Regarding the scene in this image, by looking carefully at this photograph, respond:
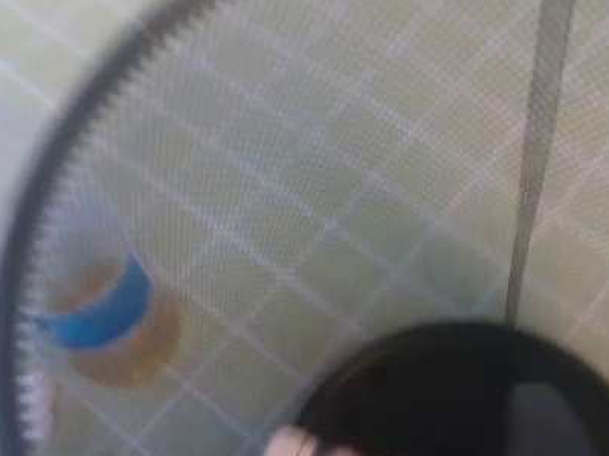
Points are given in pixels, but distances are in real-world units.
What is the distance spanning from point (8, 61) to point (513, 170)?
1.107 ft

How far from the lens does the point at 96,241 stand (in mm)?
403

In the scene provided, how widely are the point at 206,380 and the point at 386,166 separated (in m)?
0.164

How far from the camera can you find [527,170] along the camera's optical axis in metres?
0.537

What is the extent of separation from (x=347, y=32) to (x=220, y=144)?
11.1 cm

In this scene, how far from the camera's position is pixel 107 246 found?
0.409 metres

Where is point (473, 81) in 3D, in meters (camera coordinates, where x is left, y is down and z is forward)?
(-0.104, -0.090, 0.570)

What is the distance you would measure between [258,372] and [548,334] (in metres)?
0.158

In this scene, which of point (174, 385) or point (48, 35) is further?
point (48, 35)

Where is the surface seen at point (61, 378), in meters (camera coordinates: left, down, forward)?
(0.133, 0.083, 0.514)

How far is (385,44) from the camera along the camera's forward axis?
59.3 centimetres

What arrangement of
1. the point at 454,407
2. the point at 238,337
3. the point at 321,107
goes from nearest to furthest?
1. the point at 454,407
2. the point at 238,337
3. the point at 321,107

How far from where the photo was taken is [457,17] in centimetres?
59.5

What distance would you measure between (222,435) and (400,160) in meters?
0.191

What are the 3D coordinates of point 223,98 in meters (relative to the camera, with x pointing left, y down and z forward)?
(0.050, -0.081, 0.593)

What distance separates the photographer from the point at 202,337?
517 mm

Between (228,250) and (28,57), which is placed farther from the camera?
(28,57)

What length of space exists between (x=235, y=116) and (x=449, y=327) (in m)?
0.200

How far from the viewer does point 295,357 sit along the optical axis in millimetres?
504

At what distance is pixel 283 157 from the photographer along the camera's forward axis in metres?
0.565

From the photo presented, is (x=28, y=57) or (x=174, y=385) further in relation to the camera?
(x=28, y=57)

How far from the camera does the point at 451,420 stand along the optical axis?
0.456 meters

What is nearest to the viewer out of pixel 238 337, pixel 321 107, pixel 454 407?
pixel 454 407
